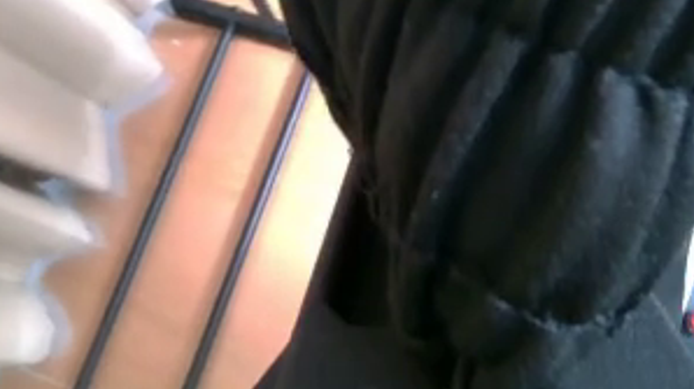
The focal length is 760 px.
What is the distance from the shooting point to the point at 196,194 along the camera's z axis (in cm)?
128.5

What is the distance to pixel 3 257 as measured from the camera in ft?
3.83

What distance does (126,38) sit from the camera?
47.27 inches

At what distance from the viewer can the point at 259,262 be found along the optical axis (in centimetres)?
124.9

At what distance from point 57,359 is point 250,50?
59.4cm

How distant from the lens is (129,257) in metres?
1.27

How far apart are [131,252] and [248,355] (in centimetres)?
25.7

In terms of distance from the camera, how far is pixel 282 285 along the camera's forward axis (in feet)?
4.05

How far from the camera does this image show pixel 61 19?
1.01m

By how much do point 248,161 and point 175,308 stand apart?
0.26 meters

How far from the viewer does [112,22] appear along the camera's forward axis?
1.17 meters

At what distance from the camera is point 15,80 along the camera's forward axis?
3.365ft

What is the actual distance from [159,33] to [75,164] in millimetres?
313

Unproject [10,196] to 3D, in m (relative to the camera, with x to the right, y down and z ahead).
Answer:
(-0.448, 0.001, 1.047)

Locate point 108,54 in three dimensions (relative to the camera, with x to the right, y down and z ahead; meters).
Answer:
(-0.357, -0.212, 1.151)

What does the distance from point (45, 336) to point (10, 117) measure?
0.40 metres

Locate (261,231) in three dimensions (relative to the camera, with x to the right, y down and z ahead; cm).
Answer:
(-13.6, 5.8, 125.8)
